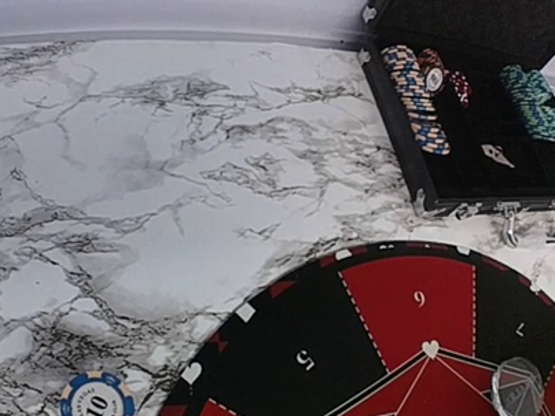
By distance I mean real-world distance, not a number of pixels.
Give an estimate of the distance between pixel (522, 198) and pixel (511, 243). Roughly 4.7 cm.
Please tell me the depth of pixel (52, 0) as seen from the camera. Estimated at 37.2 cm.
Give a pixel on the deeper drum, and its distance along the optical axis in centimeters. I can't see the deeper drum here.
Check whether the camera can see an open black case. Yes
